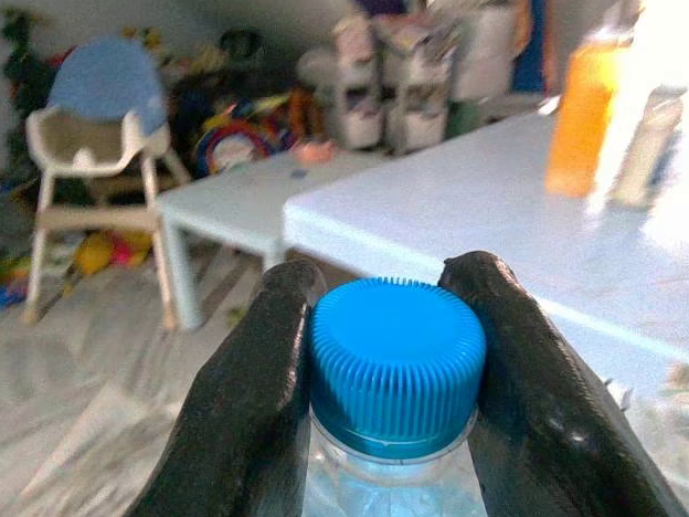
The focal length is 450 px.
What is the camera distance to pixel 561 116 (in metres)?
0.465

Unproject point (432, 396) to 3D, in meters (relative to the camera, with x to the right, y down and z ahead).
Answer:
(0.013, 0.020, 0.064)

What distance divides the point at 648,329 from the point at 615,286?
0.174ft

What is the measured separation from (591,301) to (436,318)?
0.307m

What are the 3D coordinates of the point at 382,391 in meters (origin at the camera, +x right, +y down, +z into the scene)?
(0.005, 0.019, 0.064)

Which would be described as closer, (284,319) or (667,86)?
(284,319)

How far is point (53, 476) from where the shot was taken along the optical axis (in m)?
1.023

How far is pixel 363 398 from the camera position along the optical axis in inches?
2.58

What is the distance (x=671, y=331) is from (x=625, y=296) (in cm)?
4.2

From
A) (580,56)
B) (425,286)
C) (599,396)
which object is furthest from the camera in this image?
(580,56)

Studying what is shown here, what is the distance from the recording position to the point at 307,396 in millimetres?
72

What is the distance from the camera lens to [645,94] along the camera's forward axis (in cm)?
41.1

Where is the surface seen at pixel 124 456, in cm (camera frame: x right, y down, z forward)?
(-52.5, 47.2, 106.5)

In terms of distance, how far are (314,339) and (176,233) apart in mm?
1317

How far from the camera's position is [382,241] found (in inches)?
16.47

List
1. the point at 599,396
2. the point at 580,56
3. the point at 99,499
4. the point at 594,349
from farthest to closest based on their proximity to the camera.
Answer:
the point at 99,499 → the point at 580,56 → the point at 594,349 → the point at 599,396

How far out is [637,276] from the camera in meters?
0.361

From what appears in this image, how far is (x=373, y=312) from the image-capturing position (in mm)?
77

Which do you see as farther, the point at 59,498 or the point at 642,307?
the point at 59,498

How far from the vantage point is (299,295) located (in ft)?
0.265

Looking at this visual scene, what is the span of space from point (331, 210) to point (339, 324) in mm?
417

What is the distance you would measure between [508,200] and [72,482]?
1108 millimetres
